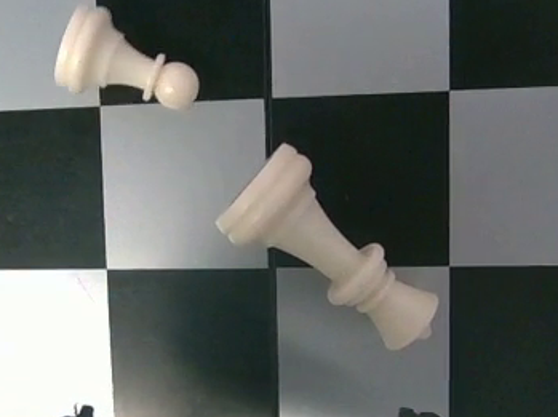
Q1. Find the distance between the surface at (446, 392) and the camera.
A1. 11.7 cm

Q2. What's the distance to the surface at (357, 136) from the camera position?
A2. 11.6 cm

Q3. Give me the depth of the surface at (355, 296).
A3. 11.3 cm

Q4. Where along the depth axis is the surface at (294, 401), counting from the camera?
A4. 11.9 cm

